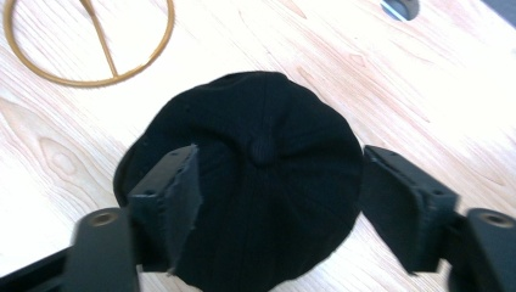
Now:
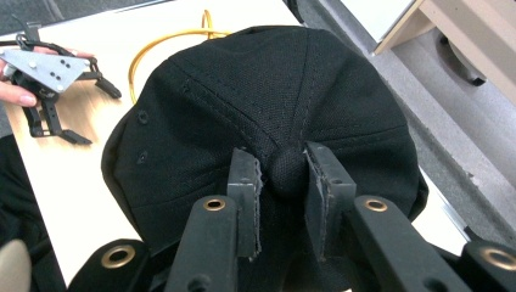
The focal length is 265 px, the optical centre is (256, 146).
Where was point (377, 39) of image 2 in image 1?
out of view
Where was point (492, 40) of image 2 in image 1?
out of view
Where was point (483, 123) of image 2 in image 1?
out of view
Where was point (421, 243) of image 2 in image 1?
on the gripper
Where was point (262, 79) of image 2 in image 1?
moved
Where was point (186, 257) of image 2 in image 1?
on the gripper
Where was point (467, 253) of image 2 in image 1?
on the gripper
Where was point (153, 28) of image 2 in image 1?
out of view
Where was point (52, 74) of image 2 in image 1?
out of view
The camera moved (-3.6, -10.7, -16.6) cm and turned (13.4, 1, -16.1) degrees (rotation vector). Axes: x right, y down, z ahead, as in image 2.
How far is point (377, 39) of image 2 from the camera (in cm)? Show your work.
In image 1: out of view, so can't triangulate
Estimated depth ≈ 147.3 cm
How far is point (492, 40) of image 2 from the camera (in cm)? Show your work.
In image 1: out of view, so can't triangulate
Estimated depth ≈ 110.4 cm
